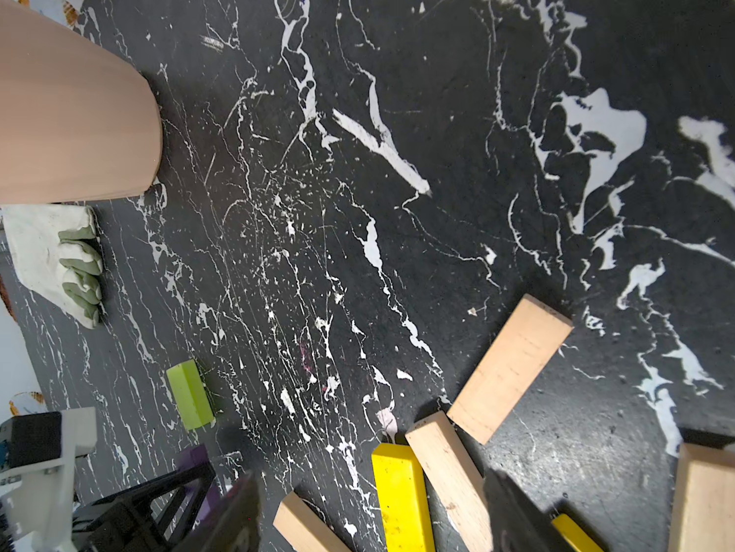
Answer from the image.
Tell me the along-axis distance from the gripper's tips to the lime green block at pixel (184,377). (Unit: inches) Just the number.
7.5
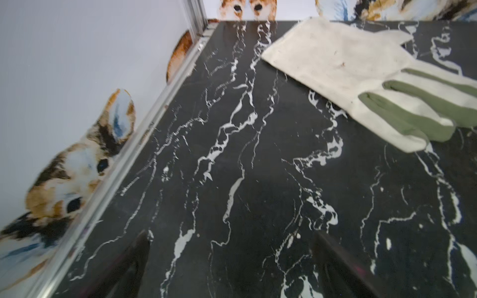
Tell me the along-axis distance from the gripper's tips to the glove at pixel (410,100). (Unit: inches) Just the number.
5.3
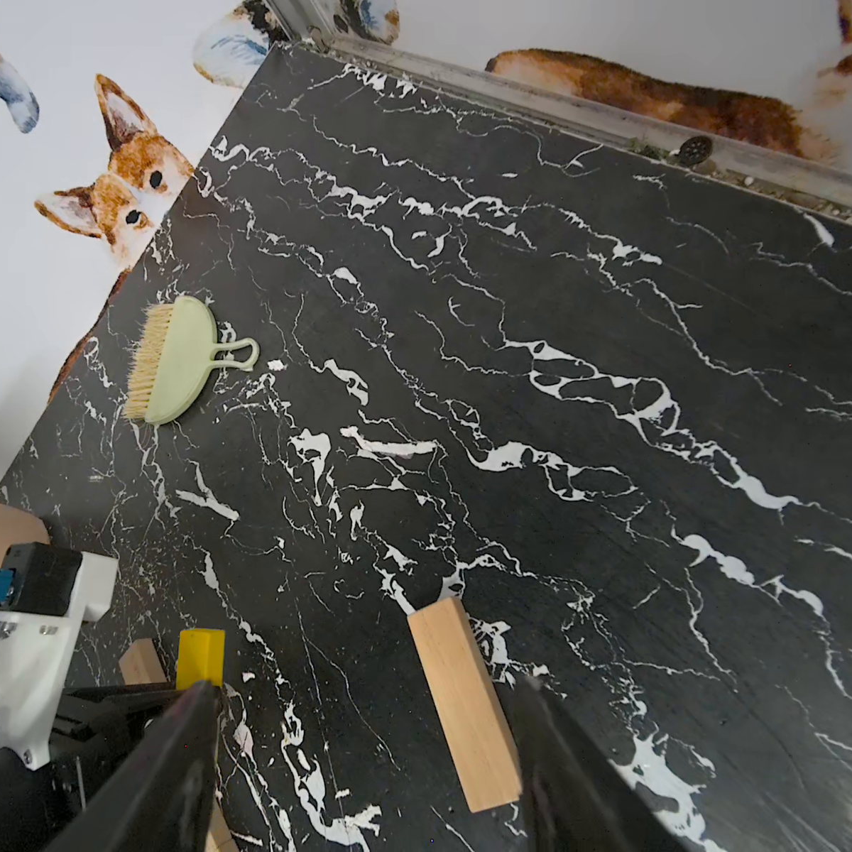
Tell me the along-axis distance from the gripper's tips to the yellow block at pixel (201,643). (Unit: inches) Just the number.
5.6
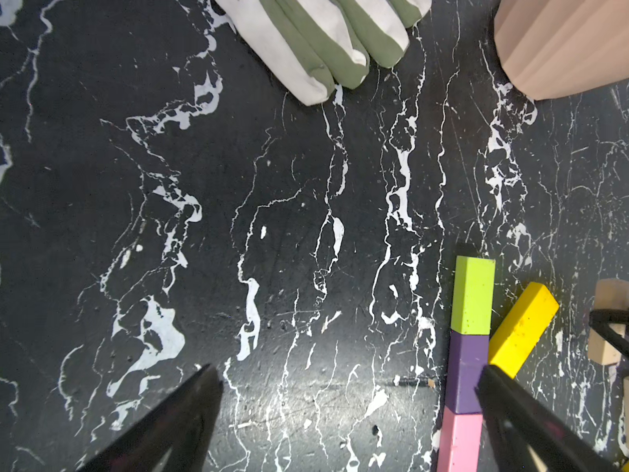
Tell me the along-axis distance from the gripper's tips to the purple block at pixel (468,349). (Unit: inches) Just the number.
3.6
